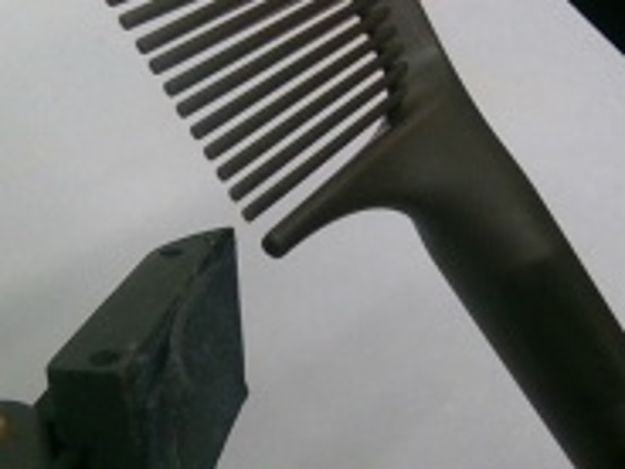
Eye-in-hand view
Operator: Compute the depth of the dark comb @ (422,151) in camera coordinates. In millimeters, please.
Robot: 97 mm.
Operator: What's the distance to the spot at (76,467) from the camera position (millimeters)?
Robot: 71 mm.
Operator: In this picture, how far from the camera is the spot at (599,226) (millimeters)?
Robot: 304 mm.
